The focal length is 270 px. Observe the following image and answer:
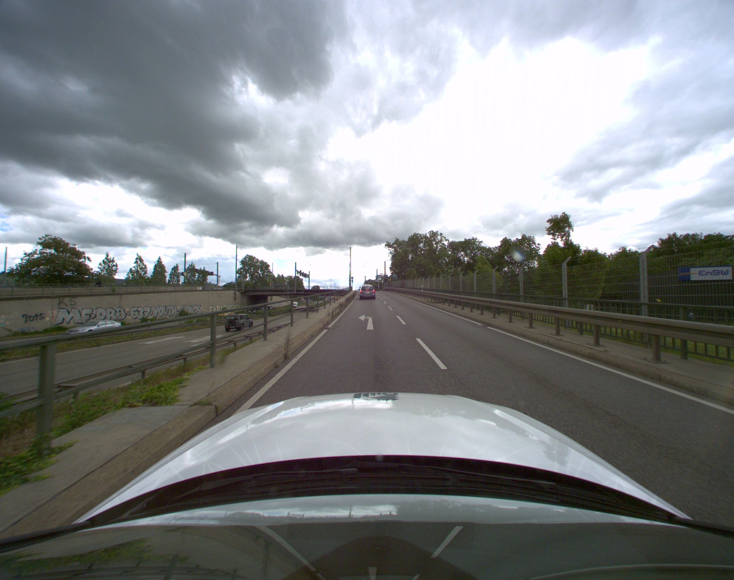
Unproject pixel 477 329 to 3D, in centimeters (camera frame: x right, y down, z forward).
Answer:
(374, 145, 974)

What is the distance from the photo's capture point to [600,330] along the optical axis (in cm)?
727

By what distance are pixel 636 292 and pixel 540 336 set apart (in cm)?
230

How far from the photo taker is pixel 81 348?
1819 centimetres

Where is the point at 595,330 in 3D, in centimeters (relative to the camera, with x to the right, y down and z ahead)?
(523, 96, 641)

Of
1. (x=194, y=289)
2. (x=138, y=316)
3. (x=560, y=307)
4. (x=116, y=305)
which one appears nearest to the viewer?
(x=560, y=307)

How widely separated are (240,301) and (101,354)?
6360 cm

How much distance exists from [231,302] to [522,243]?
81.9 meters

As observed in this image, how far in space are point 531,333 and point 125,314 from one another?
50.0m

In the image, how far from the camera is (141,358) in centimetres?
1439

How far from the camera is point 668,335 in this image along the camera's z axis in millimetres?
4748

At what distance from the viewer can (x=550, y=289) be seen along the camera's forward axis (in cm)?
1077

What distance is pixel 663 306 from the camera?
18.1ft

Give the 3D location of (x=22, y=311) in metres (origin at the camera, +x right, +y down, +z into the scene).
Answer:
(-34.35, 2.26, 26.96)

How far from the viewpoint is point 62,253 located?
39.8 metres

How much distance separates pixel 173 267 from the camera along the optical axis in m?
65.5

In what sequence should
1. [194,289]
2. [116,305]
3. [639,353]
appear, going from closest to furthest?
[639,353] < [116,305] < [194,289]

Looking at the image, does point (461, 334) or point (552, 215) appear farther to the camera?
point (552, 215)

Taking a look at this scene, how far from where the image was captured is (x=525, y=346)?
702 centimetres

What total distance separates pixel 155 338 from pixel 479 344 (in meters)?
26.8

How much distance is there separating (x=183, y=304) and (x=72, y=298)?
20.0 m

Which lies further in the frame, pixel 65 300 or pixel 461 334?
pixel 65 300

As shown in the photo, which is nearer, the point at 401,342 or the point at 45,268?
the point at 401,342
